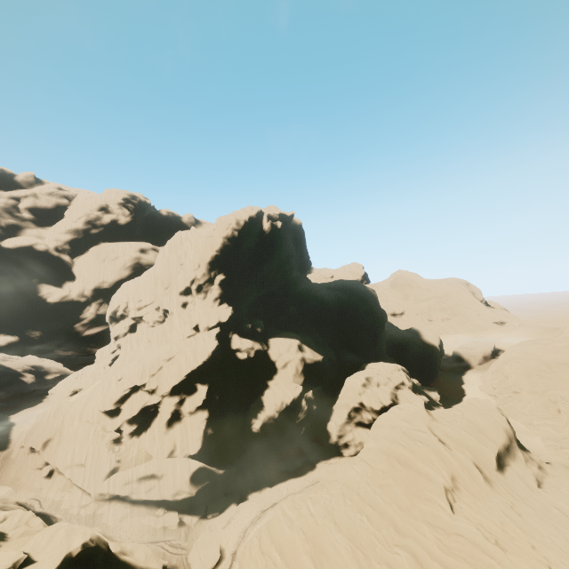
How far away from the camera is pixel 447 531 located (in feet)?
60.6

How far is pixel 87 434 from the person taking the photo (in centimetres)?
3972

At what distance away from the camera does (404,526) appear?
2017 centimetres

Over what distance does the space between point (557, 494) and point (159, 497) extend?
39011 millimetres

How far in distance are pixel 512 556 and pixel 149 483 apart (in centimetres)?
3599

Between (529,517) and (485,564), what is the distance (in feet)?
23.1

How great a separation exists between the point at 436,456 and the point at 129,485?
34.6m

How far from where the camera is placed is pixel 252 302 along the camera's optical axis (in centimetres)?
5669

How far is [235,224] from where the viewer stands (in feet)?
167

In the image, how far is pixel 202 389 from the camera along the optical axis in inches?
1535

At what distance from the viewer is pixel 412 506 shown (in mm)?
21422

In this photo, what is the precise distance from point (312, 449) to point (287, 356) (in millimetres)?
14675

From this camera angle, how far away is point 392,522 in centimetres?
2066

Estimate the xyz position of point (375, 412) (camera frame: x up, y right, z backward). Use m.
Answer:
(-19.10, 13.64, -42.59)

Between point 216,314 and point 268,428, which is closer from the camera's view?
point 268,428

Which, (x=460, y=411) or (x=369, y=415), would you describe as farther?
(x=369, y=415)

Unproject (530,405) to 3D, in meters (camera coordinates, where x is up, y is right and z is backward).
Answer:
(-19.57, 39.64, -45.88)

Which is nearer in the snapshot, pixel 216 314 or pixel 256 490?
pixel 256 490

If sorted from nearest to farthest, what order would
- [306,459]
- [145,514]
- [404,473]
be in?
[404,473], [145,514], [306,459]

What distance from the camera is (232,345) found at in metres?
45.6

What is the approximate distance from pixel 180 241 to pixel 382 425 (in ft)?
194

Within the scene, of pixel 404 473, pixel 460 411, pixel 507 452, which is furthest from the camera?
pixel 460 411

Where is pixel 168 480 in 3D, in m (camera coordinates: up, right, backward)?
(-23.97, -14.18, -34.78)
